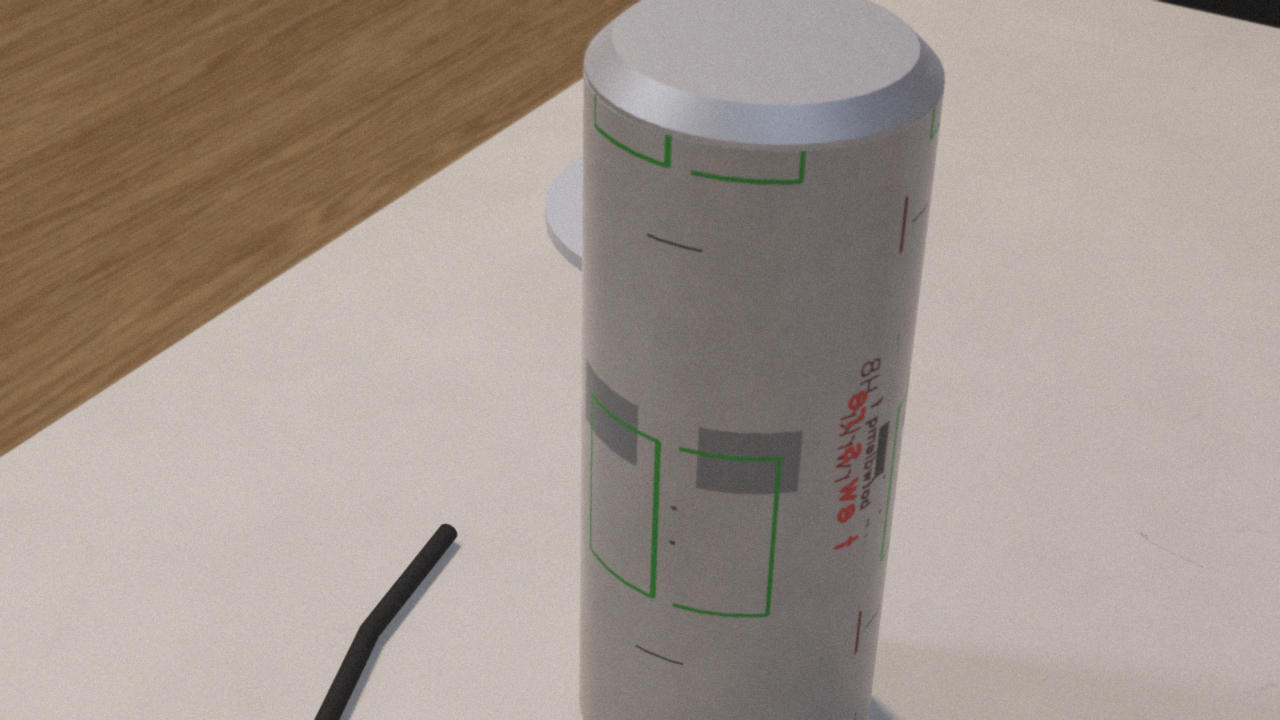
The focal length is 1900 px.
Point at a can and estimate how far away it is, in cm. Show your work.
Location: (746, 350)
Edge pixels: (582, 359), (911, 361)
Size in the image = √((911 - 582)² + (361 - 359)²) = 329 px
True size ≈ 5.1 cm
Depth = focal length · true size / size in the image = 1900 · 5.1 / 329 = 29.5 cm
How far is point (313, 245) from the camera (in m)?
1.870
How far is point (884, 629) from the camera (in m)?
0.371
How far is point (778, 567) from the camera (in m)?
0.298
